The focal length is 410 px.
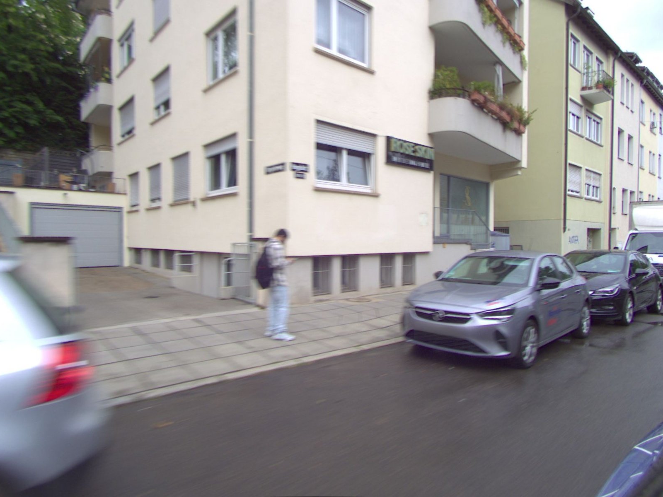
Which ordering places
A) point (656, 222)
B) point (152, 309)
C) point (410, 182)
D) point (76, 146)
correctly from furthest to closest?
point (76, 146) > point (656, 222) > point (410, 182) > point (152, 309)

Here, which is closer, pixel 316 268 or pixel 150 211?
pixel 316 268

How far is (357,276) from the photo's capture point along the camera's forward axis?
1022cm

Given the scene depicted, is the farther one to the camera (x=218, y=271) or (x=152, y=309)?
(x=218, y=271)

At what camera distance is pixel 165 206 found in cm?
1367

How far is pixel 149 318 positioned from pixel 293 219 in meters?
3.33

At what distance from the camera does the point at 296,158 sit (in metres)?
8.65

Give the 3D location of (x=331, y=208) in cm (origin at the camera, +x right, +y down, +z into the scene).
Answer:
(-2, -88, 931)

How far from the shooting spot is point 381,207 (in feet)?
34.4

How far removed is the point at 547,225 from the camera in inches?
763

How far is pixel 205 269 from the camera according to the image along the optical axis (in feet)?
39.2

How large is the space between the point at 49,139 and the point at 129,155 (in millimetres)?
11022

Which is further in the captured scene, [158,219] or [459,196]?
[459,196]

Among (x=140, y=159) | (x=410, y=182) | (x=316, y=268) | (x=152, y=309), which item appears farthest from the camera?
(x=140, y=159)

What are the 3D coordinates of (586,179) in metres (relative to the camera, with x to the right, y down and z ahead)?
(12.49, -3.24, 20.63)

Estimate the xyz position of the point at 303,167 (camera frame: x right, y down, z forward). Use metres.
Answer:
(-0.60, -1.66, 8.73)

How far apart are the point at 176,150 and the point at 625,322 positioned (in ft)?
40.9

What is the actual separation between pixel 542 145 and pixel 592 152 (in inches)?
150

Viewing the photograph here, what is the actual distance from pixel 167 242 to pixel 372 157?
751cm

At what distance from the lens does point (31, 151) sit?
74.3 ft

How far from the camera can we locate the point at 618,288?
319 inches

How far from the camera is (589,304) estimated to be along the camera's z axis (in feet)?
23.6

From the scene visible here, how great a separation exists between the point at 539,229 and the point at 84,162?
22.4 meters
